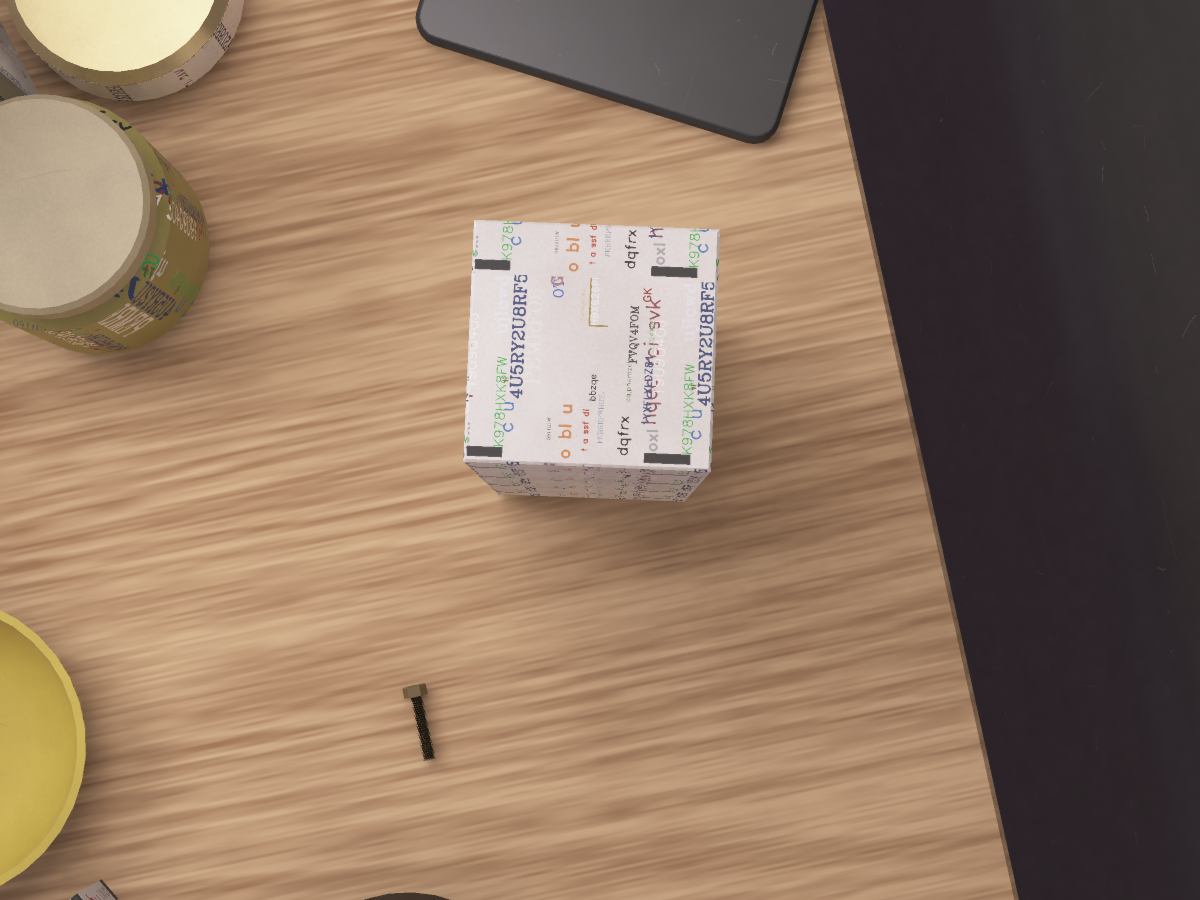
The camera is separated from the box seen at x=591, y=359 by 60.9 centimeters.
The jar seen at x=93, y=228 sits 71.9 centimeters from the camera.
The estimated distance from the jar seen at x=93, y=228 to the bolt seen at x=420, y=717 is 21.7 centimeters.
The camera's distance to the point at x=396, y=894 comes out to 79.5 centimeters.
